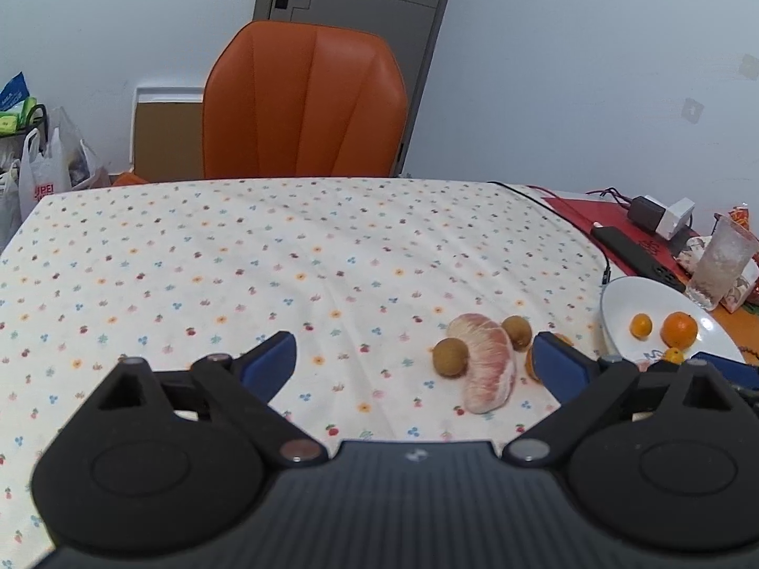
<question>How wide is the brown round fruit seen at (450,355), for grasping purposes? No need to be exact.</question>
<answer>It measures about 25 mm.</answer>
<question>Okay, the brown round fruit seen at (450,355) versus the white plate: which one's closer to the camera?</question>
<answer>The nearer one is the brown round fruit.</answer>
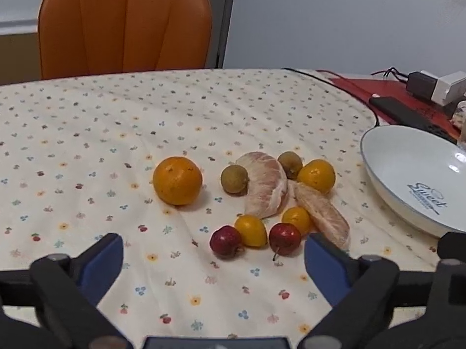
<question>How wide is the round orange citrus seen at (177,180), for grasping purposes? No need to be exact.</question>
<answer>It measures about 43 mm.</answer>
<question>Okay, the white bowl versus the greenish-brown small fruit seen at (235,175): which one's closer to the camera?</question>
<answer>The nearer one is the greenish-brown small fruit.</answer>
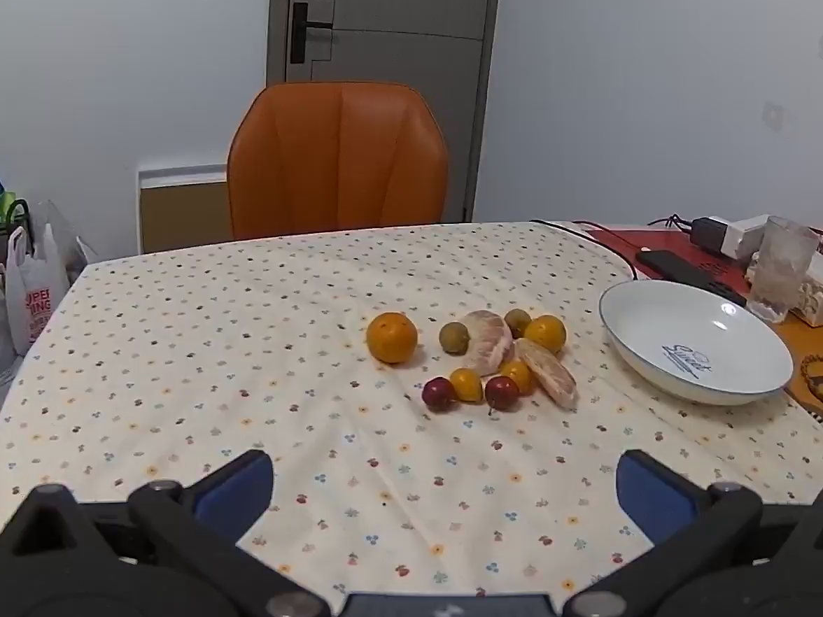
<question>Okay, the white bowl versus the round orange citrus seen at (392,338): which one's closer to the camera?</question>
<answer>The nearer one is the round orange citrus.</answer>
